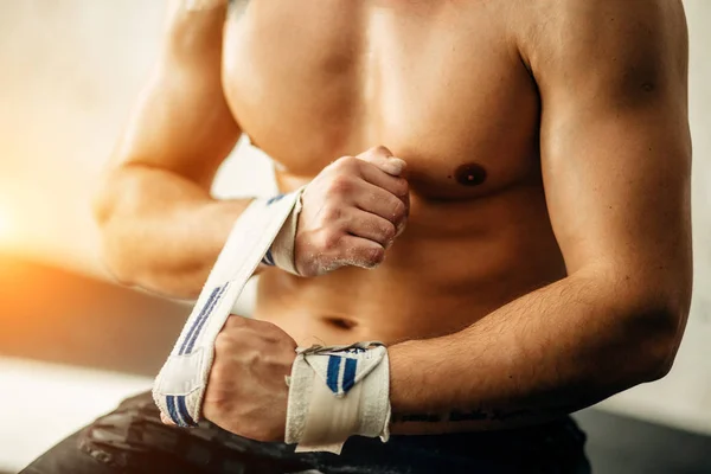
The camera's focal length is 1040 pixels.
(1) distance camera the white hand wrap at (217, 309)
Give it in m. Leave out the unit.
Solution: 1.03
